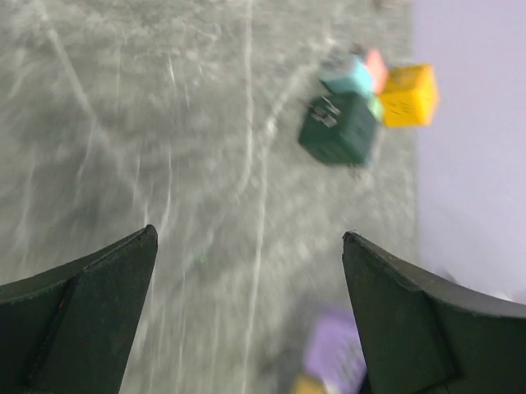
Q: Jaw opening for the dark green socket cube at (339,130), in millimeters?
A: 73
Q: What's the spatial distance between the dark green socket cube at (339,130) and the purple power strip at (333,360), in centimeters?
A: 21.0
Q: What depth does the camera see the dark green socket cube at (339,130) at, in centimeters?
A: 29.8
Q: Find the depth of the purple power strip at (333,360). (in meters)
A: 0.290
